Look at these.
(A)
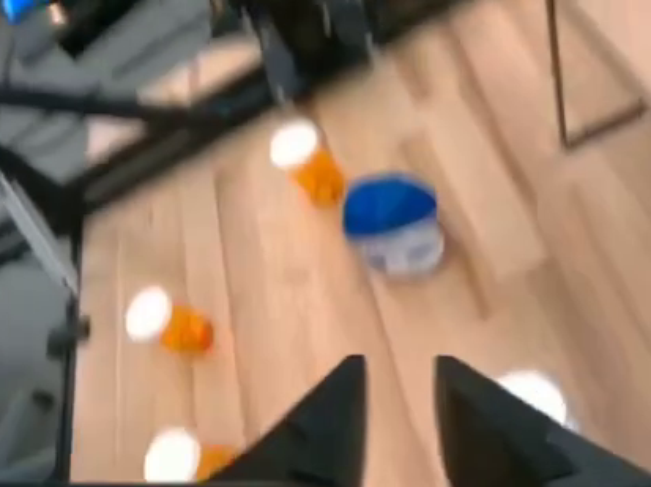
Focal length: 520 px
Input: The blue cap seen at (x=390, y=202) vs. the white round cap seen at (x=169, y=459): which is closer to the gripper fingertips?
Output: The blue cap
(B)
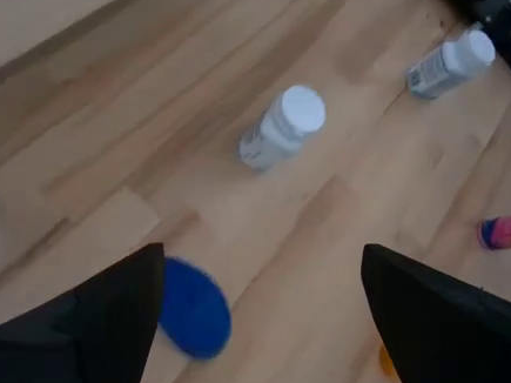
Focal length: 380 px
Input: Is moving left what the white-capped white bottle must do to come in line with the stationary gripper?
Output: Yes
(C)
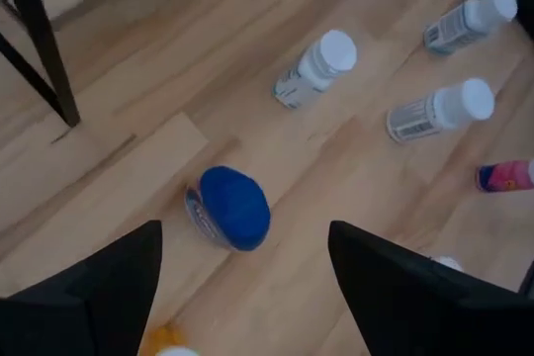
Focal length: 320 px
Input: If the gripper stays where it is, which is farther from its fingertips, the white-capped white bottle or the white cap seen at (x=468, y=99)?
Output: The white cap
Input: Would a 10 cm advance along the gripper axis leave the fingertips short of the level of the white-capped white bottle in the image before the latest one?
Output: Yes
